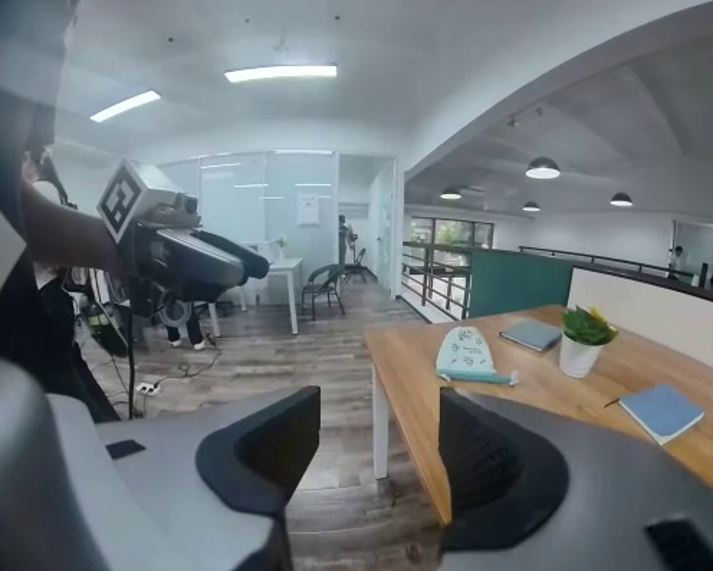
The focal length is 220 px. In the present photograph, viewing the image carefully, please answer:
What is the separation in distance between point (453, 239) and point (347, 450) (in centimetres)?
479.5

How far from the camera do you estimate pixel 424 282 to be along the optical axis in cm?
292.1

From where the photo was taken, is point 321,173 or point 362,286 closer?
point 321,173

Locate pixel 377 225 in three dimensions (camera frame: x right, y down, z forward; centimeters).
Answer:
(38.5, -115.0, 401.6)

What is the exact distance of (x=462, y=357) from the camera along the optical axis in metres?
0.478

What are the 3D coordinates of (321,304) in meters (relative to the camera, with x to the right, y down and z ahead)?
(-0.548, 0.290, 3.359)

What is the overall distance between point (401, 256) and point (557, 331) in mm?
2992

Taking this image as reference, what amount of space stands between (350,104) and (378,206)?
1772 mm

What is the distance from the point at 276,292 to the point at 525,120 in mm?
4694

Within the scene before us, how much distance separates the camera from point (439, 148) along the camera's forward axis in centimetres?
217.7

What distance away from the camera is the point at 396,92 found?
104.38 inches

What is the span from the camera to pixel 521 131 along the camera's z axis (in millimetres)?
2531

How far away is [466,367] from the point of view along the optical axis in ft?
1.473

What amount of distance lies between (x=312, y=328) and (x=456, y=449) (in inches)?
100.55

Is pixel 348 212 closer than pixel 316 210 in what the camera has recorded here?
No

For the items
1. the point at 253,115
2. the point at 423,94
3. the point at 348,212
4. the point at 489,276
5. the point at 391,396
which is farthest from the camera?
the point at 348,212

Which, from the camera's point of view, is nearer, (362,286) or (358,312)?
(358,312)

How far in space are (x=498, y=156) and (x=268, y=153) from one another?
13.921 ft

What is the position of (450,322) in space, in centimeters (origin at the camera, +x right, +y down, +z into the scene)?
(34.3, 13.9, 74.2)

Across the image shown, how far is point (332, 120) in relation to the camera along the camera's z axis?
2785 millimetres

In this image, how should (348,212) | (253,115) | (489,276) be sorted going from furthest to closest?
(348,212), (253,115), (489,276)

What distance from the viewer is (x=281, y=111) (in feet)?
8.771

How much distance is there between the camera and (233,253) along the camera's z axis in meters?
0.225
